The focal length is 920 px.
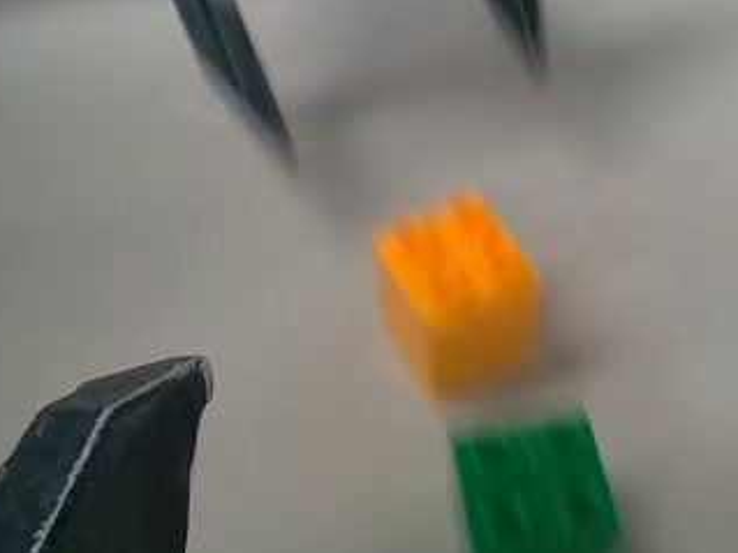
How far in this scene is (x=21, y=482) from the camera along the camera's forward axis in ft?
0.230

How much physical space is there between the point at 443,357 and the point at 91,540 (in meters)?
0.157

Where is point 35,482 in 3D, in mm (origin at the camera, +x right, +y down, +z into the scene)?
(-25, 15, 70)

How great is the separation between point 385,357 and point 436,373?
2.0 cm

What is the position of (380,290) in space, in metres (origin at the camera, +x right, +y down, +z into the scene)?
(0.004, 0.004, 0.246)

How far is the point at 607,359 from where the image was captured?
9.27 inches

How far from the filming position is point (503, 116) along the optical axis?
28.8cm

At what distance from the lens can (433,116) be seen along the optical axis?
0.948 feet

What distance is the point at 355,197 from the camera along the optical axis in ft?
0.894

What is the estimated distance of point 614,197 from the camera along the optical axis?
0.877ft

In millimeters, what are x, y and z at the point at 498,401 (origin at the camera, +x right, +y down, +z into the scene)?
(33, 32, 231)

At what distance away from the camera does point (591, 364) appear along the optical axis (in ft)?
0.771

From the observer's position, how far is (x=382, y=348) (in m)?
0.243

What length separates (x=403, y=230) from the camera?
0.225 meters
